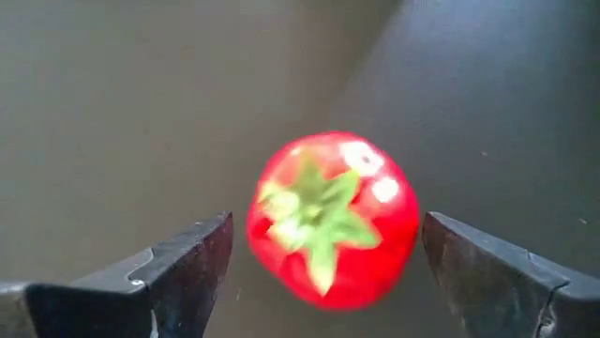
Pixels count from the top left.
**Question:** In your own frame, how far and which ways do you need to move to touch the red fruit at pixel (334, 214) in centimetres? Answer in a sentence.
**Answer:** Move 0.0 centimetres right, 0.8 centimetres up and 0.7 centimetres back.

